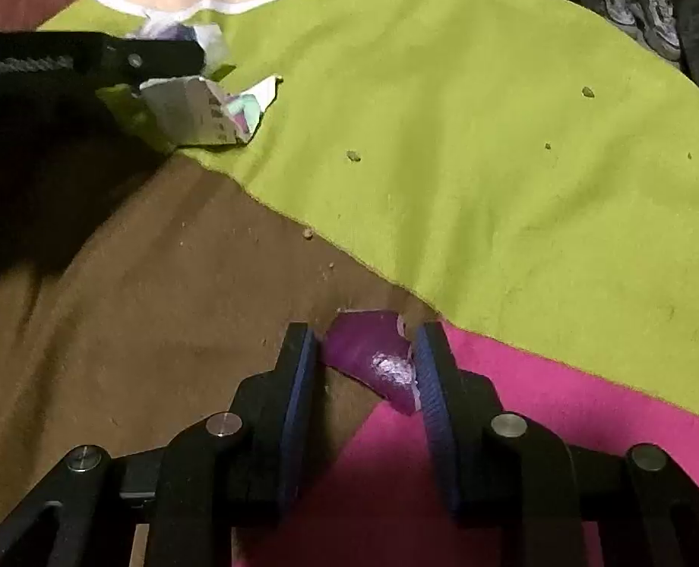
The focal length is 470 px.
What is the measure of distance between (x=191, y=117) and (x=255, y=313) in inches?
3.02

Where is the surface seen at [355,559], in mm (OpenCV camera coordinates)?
(1, 62, 91)

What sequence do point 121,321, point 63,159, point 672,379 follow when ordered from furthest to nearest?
point 63,159
point 121,321
point 672,379

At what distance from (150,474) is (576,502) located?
0.070 metres

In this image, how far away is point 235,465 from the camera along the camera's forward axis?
0.245ft

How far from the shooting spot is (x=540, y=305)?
0.390 feet

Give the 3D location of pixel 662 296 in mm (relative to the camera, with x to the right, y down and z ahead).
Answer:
(88, 7, 111)

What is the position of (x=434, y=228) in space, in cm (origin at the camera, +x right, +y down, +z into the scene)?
(2.5, -1.6, 13.5)

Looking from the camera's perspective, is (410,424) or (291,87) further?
(291,87)

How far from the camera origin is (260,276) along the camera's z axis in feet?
0.437

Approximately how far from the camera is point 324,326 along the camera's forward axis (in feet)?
0.406

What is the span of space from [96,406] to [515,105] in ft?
0.564

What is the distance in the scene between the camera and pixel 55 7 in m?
0.237

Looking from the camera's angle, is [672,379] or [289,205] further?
[289,205]

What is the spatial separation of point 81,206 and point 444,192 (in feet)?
0.434

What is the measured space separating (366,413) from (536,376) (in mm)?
43

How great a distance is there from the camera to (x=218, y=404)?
0.371ft

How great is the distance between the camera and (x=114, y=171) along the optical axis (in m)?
0.165

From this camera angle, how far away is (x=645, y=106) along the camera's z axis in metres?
0.150

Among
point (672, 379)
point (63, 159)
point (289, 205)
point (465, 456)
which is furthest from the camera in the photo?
point (63, 159)

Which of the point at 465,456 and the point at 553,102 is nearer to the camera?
the point at 465,456

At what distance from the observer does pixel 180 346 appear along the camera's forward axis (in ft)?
0.401
